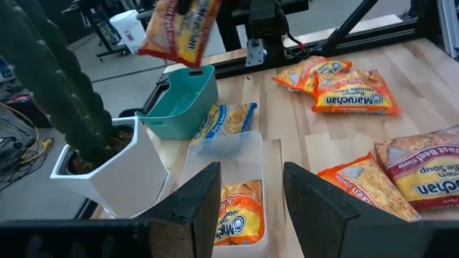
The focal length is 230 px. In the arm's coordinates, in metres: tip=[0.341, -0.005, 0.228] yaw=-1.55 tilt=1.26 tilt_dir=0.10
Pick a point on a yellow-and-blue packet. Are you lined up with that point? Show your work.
Yellow-and-blue packet: at (228, 120)
Spot straight below the gripper: below the image
Gap right in the image: about -0.067 m
Gap up in the image: about 0.311 m
Image right, in the arm's axes = (cos(yaw), sin(yaw)) = (cos(-1.55), sin(-1.55)) = (0.021, -1.000)
Image up, in the arm's axes = (-sin(yaw), cos(yaw)) = (1.000, 0.021)
Move = gap right * image right + gap up * image up = -0.067 * (0.021, -1.000) + 0.311 * (1.000, 0.021) = (0.310, 0.074) m
New position = tip + move = (0.341, -0.005) + (0.310, 0.074) = (0.651, 0.069) m
Distance to move = sqrt(0.310^2 + 0.074^2) = 0.319 m
Lined up (within 0.02 m)? 0.319 >= 0.02, so no
